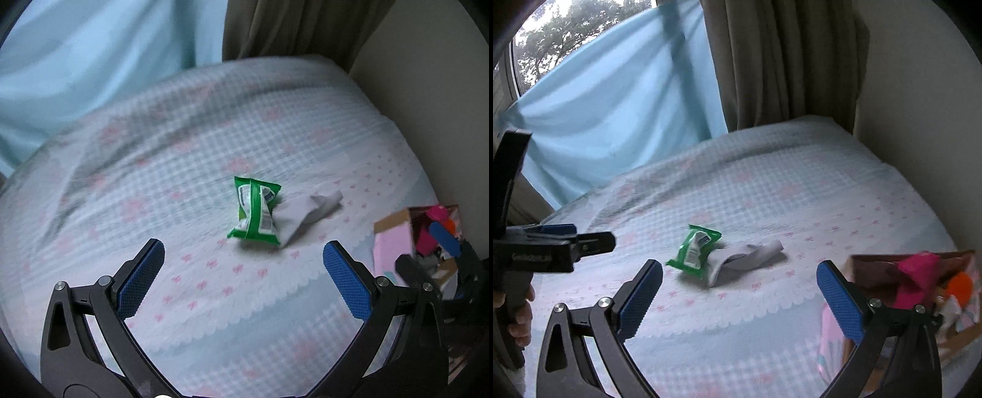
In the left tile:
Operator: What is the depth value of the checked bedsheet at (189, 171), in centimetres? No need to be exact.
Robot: roughly 32 centimetres
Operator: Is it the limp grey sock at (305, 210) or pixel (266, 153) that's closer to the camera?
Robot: the limp grey sock at (305, 210)
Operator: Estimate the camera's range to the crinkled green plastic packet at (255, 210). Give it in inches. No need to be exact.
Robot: roughly 10 inches
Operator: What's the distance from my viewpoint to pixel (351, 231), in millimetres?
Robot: roughly 301 millimetres
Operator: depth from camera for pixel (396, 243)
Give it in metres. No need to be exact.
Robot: roughly 0.25 metres
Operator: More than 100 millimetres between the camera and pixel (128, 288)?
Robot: no
